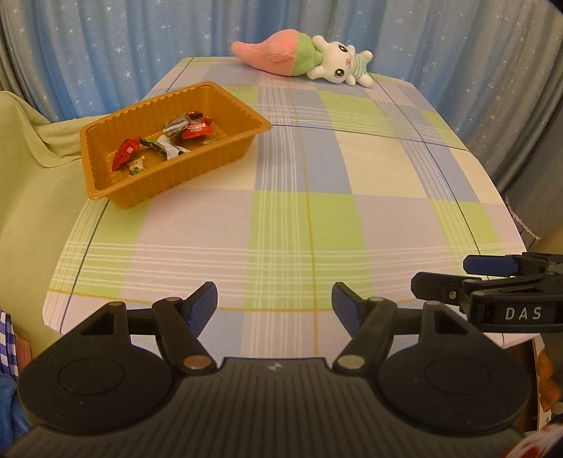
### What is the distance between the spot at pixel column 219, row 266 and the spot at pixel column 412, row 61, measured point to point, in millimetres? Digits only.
945

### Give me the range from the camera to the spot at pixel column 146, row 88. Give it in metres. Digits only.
0.85

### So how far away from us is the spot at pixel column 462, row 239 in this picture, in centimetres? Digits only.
35

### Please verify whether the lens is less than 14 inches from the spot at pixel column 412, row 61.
No.

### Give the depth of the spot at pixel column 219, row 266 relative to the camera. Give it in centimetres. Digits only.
30

